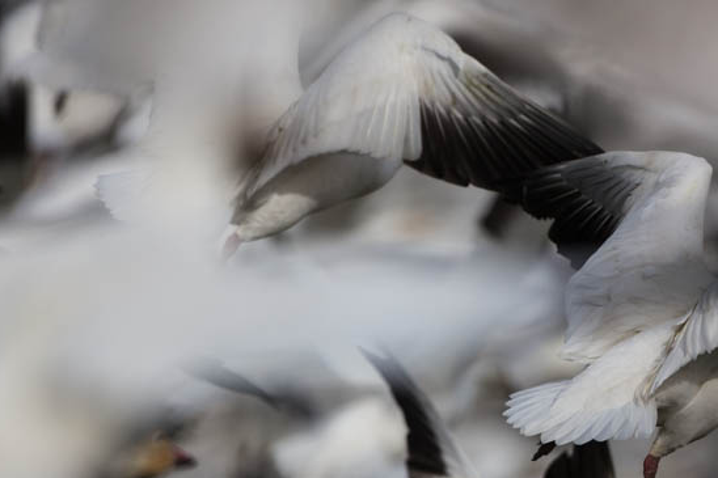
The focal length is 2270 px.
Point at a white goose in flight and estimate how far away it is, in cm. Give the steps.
Location: (396, 128)
Opposite edges: (244, 178), (553, 113)
Span in pixels = √((553 − 244)² + (178 − 113)²) = 316 px
True span ≈ 52.0 cm
Depth = focal length × true span ÷ span in pixels = 2270 × 52.0 ÷ 316 = 373.5 cm
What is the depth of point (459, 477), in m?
3.945
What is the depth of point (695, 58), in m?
3.605
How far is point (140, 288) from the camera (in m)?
3.881
